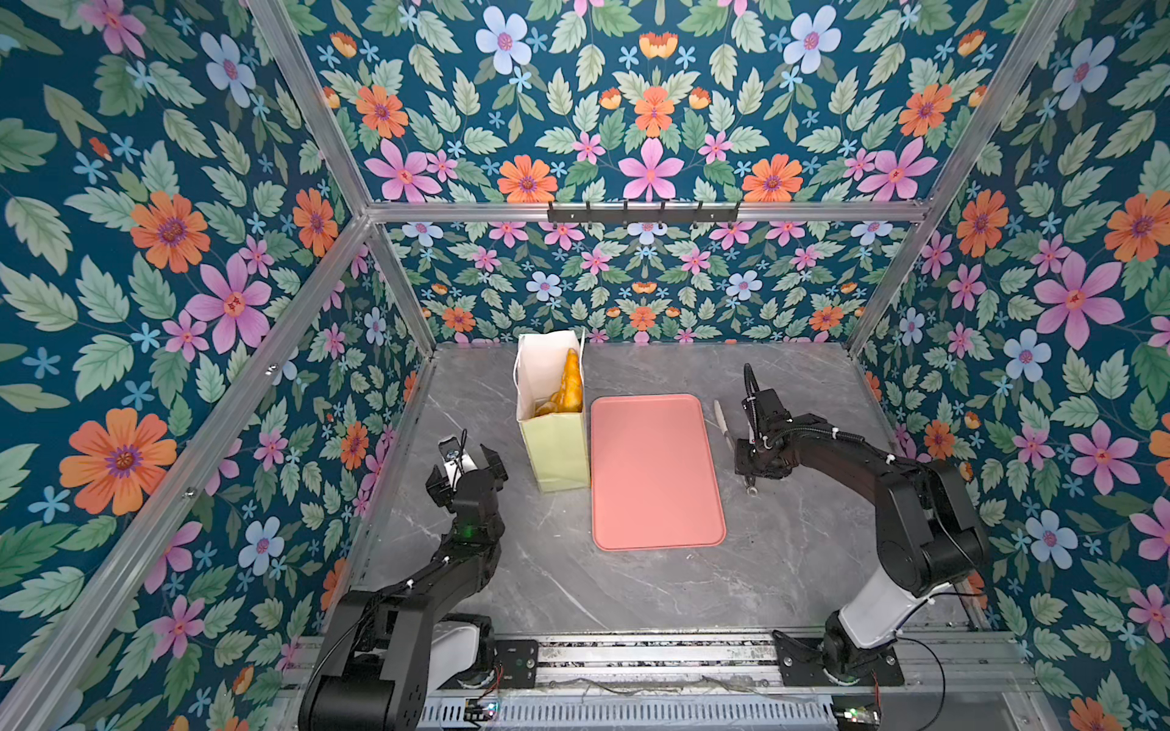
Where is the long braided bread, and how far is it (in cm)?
(568, 398), 89.3 cm
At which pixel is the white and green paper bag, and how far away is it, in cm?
(557, 444), 83.4 cm
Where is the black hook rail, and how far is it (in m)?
(587, 215), 0.940 m
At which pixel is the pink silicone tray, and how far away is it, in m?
(655, 480), 0.972 m
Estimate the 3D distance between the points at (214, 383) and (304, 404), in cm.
17.6
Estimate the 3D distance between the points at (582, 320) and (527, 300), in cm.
15.5
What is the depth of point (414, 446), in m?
1.05
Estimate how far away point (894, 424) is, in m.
1.11
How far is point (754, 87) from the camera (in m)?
0.78
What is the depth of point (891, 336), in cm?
111.5
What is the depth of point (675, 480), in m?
0.97
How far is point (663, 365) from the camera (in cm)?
120.2
